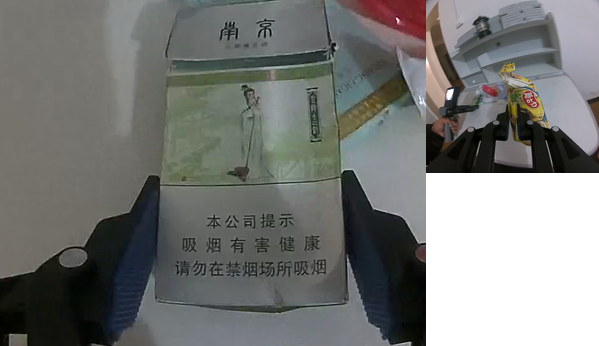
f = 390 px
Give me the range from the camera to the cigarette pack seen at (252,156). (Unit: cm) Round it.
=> Somewhere near 12 cm.
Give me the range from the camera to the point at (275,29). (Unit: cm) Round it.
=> Somewhere near 12 cm.
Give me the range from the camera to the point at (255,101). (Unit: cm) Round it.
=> Somewhere near 12 cm.
